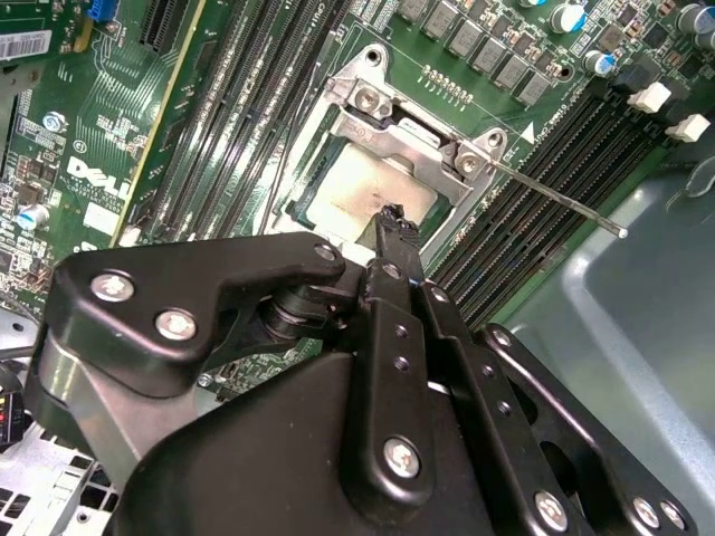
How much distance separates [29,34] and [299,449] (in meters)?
0.13

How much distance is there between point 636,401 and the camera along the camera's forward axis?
0.14m

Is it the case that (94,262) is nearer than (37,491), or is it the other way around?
(94,262)

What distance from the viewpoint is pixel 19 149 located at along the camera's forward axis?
0.17 m

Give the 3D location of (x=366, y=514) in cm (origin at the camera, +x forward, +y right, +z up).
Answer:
(6.0, 0.1, -3.4)

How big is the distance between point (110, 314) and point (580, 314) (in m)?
0.17

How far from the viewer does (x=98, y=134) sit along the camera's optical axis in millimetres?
171

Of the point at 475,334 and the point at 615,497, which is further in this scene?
the point at 475,334

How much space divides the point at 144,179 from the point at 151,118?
3.1cm

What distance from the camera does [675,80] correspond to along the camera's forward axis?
0.510ft

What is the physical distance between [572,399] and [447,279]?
9.9 centimetres

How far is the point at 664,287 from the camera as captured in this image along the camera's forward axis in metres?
0.16

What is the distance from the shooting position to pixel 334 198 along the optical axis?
17.6 centimetres

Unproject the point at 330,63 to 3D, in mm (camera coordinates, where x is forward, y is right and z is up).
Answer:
(157, -9, 72)

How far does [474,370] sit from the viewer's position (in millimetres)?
93

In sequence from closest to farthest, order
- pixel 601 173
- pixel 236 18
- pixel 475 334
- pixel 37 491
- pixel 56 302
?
pixel 56 302 < pixel 475 334 < pixel 236 18 < pixel 601 173 < pixel 37 491

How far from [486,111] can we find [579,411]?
111 millimetres

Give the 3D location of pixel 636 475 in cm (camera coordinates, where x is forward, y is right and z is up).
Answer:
(9.0, 5.8, -4.3)

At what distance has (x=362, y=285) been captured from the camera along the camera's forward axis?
119mm

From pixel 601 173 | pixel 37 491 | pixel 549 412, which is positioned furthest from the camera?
pixel 37 491

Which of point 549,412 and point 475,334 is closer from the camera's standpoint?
point 549,412

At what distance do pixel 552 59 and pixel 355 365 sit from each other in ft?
0.45

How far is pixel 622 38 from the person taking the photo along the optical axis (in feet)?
0.50
